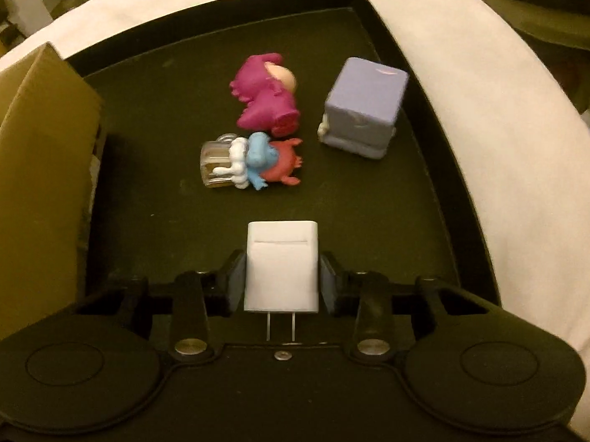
1. Looking at the lavender cube-shaped toy at x=362, y=108, how wide is it?
1: 30.4 centimeters
2: 3.6 centimeters
3: 7.4 centimeters
4: 15.0 centimeters
2
2. Estimate how far from the lens the blue-and-red figurine at x=253, y=160 is.
1: 16.4 centimeters
2: 8.7 centimeters
1
3. I'm trying to tell which is farther from the camera, the black tray at x=385, y=40 or the lavender cube-shaped toy at x=362, y=108.
1: the black tray
2: the lavender cube-shaped toy
1
4. What is the distance between the camera and the magenta figurine at x=266, y=98?
1: 17.5 centimeters
2: 11.3 centimeters
1
